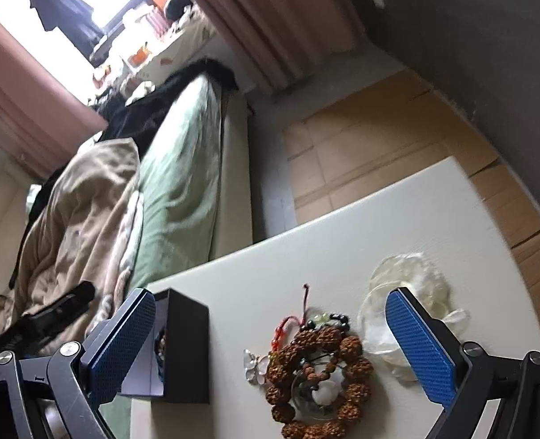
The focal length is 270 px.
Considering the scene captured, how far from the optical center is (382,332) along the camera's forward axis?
0.601 feet

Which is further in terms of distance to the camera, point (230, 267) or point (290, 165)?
point (290, 165)

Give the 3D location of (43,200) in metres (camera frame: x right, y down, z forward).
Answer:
(-0.761, -0.059, 0.688)

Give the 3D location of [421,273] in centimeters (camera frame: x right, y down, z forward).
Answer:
(11.0, 4.0, 17.5)

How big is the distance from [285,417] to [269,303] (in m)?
0.11

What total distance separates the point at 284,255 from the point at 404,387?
0.17 m

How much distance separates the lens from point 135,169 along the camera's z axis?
25.54 inches

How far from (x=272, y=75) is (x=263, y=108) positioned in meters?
0.22

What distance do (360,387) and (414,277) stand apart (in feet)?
0.29

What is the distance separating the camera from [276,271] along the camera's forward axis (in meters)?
0.28

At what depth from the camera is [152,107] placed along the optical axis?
97.2 centimetres

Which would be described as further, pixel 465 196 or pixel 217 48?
pixel 217 48

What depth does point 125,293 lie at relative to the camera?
1.381 feet

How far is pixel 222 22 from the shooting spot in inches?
43.04

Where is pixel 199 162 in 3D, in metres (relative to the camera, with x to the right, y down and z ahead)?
(-0.196, -0.158, 0.734)

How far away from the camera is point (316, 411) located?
6.79 inches

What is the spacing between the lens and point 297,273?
0.854ft

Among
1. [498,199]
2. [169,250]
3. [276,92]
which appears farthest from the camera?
[276,92]

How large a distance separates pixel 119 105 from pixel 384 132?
1584mm

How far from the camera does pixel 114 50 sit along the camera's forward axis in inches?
52.07

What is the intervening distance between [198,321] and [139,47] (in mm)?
2121

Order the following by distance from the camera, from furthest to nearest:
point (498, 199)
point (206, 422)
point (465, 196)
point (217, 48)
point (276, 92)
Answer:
1. point (276, 92)
2. point (217, 48)
3. point (498, 199)
4. point (206, 422)
5. point (465, 196)

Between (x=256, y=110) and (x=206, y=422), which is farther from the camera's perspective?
(x=256, y=110)
